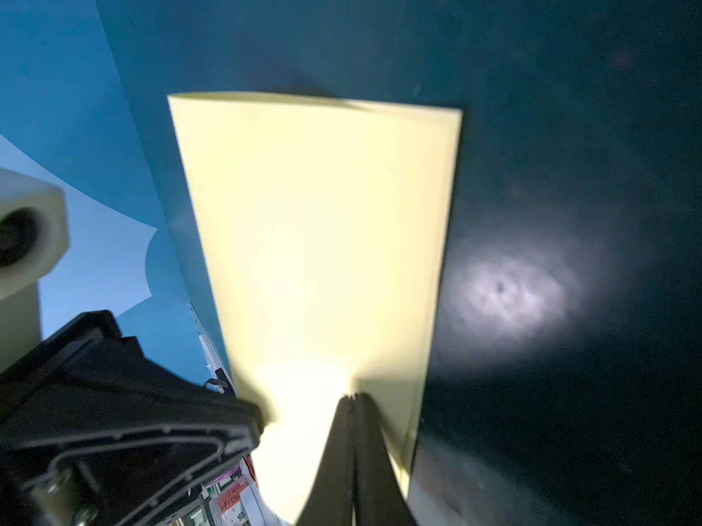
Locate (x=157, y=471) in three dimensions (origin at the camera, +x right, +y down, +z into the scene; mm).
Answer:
(-72, 72, 113)

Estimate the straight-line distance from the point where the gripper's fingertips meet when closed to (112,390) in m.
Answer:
0.08

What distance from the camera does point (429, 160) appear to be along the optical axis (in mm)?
51

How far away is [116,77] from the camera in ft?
1.39

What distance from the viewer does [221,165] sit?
7.8 centimetres

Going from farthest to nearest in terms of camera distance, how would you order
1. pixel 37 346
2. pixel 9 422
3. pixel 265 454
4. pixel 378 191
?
1. pixel 265 454
2. pixel 37 346
3. pixel 9 422
4. pixel 378 191

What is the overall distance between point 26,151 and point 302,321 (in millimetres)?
574

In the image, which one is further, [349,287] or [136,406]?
[136,406]

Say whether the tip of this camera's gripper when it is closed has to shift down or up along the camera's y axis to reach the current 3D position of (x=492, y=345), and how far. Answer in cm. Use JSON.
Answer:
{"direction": "up", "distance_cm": 3.1}

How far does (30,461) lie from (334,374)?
0.300 feet

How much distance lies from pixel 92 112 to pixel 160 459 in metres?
0.53

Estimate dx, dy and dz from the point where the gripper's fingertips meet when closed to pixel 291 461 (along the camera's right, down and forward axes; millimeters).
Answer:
(-25, 36, 37)

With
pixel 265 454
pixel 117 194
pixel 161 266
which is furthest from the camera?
pixel 161 266

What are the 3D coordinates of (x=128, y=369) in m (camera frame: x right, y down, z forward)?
(-0.082, 0.036, 0.110)

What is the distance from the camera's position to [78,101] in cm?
41.6

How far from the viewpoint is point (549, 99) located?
0.04 meters

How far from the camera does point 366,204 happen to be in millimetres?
64

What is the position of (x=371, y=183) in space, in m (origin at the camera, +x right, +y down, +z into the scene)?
(0.004, -0.016, 0.060)

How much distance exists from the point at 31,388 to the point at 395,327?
0.12 meters

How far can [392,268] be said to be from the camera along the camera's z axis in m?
0.07

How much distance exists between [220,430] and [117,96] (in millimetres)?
548

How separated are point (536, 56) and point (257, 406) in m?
0.13

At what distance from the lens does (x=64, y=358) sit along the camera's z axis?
0.353ft

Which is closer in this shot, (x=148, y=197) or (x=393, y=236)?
(x=393, y=236)

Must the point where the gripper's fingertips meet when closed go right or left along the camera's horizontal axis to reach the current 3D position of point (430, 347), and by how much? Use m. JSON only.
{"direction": "right", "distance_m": 0.020}

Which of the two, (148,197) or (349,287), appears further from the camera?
(148,197)

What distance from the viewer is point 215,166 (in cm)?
7.9
